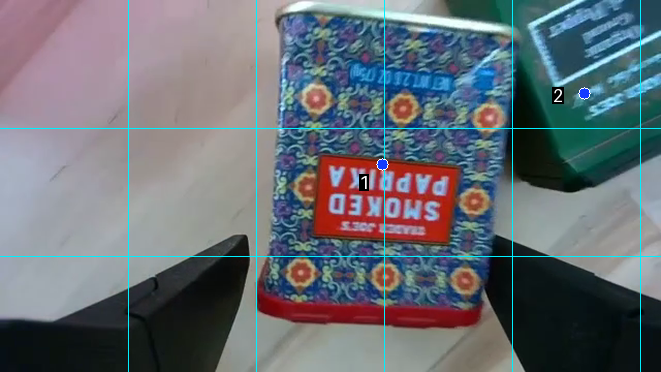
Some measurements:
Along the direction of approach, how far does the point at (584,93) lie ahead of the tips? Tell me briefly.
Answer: About 0.6 centimetres, forward only.
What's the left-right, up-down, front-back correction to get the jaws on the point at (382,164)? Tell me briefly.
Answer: Should be 0.2 centimetres to the right, 3.3 centimetres up and 1.8 centimetres back.
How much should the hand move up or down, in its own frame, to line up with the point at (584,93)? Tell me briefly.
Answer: Just 4.8 centimetres up.
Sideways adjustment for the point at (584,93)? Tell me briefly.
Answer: That's 6.4 centimetres to the right.
